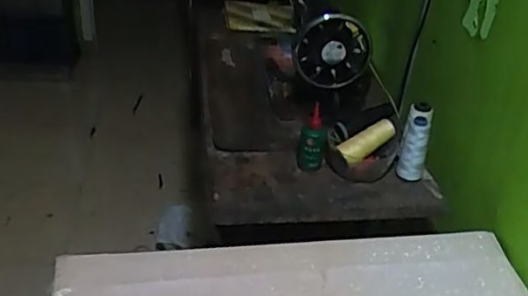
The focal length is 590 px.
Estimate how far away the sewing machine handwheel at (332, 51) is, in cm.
103.2
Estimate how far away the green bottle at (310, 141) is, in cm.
97.6
